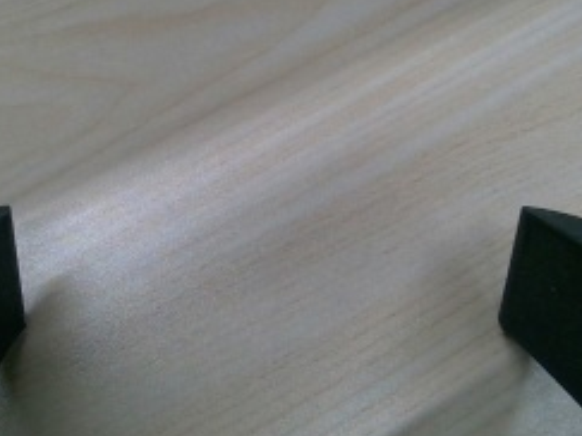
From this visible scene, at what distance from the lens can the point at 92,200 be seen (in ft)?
0.504

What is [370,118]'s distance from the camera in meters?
0.179

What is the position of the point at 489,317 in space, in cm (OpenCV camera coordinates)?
(5.4, 2.7, 15.3)

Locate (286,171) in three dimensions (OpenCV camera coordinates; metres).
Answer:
(-0.002, -0.015, 0.167)

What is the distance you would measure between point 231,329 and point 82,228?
0.052m

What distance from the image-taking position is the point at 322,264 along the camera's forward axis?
156 millimetres

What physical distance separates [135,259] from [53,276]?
2.4cm

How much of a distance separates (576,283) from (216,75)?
0.130 meters

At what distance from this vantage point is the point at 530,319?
10.2 centimetres

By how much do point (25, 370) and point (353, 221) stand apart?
4.01 inches

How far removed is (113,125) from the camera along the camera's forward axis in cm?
16.7

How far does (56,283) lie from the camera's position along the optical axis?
0.142 m

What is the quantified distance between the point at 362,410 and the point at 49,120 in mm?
132

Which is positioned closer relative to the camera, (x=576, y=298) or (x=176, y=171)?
(x=576, y=298)

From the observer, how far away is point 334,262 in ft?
0.514

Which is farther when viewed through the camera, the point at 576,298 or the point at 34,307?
the point at 34,307

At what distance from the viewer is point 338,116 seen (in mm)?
179

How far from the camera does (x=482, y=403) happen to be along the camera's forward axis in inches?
5.69

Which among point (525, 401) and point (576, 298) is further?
point (525, 401)

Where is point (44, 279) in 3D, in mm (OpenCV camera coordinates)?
(-71, 18, 142)

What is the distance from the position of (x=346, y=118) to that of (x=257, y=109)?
1.18 inches
